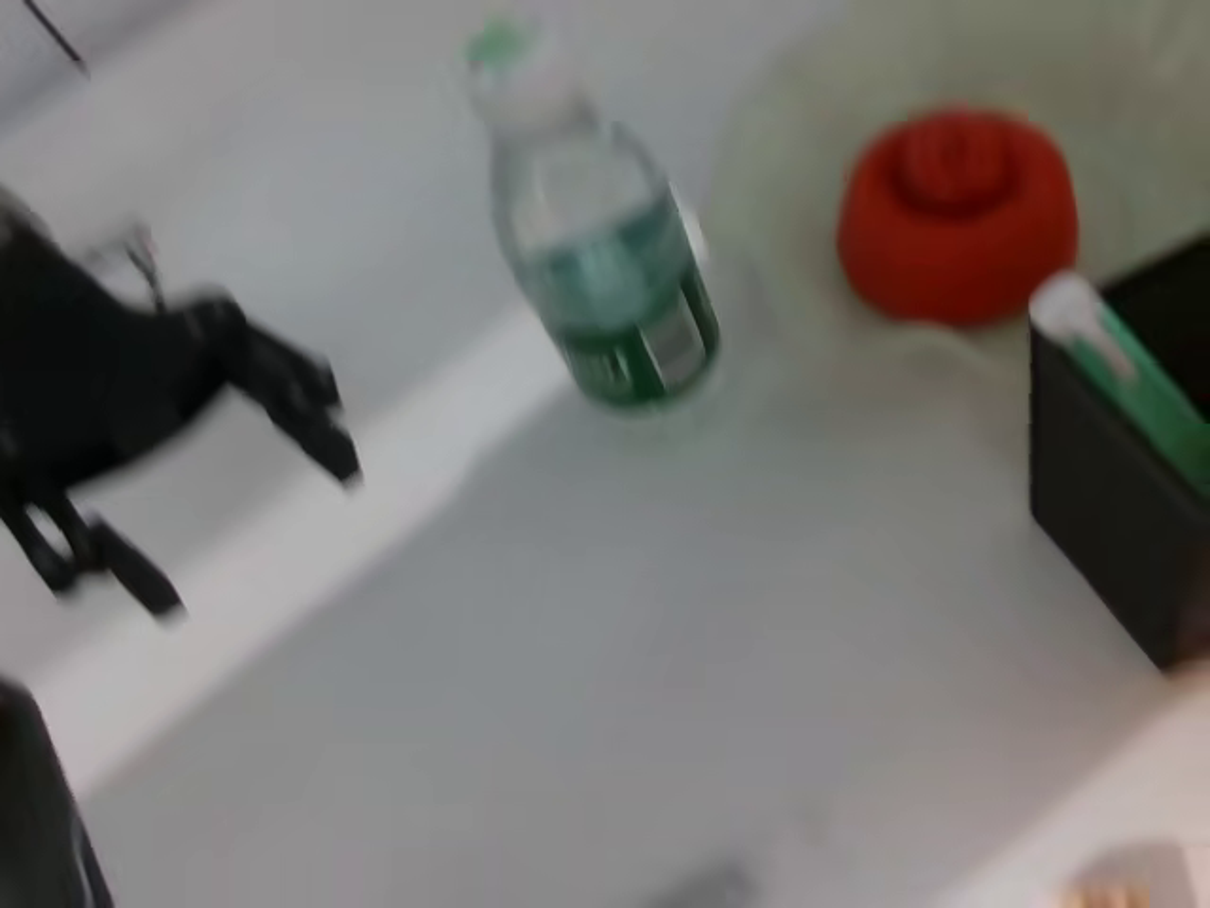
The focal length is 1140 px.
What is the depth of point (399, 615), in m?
0.43
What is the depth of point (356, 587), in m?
0.45
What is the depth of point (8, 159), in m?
0.70
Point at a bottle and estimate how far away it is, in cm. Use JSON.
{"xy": [590, 231], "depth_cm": 35.6}
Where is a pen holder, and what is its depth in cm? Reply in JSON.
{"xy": [1116, 506], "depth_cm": 30.9}
